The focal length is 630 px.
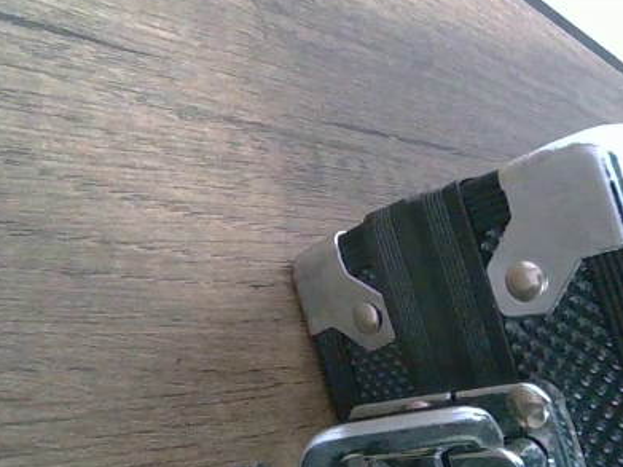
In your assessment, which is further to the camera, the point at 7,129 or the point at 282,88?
the point at 282,88

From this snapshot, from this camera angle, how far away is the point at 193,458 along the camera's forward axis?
0.318ft

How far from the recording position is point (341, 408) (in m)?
0.111

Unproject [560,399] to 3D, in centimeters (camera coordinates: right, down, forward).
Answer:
(3.2, 2.2, 8.0)

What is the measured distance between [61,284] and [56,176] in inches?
0.68

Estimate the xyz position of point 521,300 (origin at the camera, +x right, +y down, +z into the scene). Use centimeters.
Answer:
(2.8, 0.9, 8.4)

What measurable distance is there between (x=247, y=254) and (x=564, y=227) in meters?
0.058

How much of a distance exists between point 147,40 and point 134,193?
0.102 ft

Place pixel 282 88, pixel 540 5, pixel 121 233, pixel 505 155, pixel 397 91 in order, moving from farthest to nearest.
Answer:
1. pixel 540 5
2. pixel 505 155
3. pixel 397 91
4. pixel 282 88
5. pixel 121 233

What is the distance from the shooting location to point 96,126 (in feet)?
0.341

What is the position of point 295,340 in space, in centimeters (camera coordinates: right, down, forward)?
(-0.3, 2.0, 11.8)

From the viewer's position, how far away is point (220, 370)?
4.15 inches

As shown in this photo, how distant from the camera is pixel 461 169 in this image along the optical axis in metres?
0.178

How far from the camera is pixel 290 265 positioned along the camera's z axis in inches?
4.86

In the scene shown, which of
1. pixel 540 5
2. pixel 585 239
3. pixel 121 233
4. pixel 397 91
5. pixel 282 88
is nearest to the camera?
pixel 585 239

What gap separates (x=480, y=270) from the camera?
87mm

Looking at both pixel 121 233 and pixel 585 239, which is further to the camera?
pixel 121 233

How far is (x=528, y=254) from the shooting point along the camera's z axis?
0.083m

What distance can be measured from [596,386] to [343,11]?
0.116 meters

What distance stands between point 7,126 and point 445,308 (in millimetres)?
70

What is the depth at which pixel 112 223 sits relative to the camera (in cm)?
10.0

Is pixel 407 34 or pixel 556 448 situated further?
pixel 407 34

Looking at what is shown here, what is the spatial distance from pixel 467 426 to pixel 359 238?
3.6cm
